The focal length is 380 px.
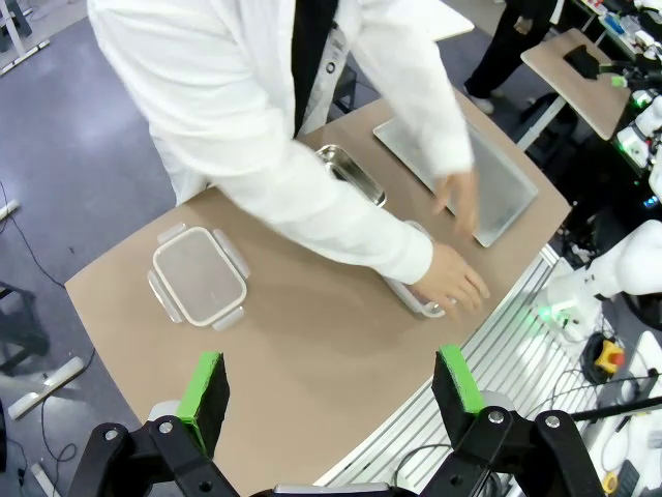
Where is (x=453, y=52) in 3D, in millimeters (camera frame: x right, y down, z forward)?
(1006, -1653, 2662)

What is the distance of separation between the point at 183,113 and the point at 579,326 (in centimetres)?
109.9

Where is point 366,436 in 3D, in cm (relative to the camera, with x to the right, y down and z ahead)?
(6.6, 33.3, 63.0)

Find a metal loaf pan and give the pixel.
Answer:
(352, 174)

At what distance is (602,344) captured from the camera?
924mm

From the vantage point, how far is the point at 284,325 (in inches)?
27.13

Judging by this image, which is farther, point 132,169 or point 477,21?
point 477,21

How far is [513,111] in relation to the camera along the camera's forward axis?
98.27 inches

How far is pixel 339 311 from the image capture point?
72.1cm

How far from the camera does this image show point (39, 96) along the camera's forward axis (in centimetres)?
181.3

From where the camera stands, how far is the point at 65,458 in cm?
113.3

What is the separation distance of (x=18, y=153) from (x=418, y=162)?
224.1 cm

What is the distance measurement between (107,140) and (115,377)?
168.5 centimetres

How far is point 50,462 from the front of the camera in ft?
3.621

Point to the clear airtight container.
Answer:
[405, 298]

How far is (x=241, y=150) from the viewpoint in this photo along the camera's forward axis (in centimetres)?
45.3

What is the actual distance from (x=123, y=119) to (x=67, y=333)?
4.027ft

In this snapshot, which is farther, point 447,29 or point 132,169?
point 132,169
